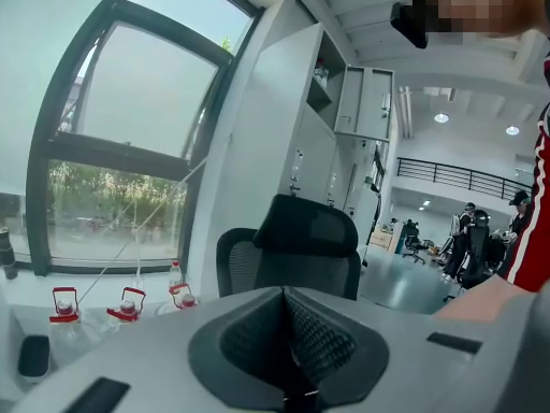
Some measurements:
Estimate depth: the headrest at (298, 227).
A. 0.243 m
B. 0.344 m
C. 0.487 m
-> C.
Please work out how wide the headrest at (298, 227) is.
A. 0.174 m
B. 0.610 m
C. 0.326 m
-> A.
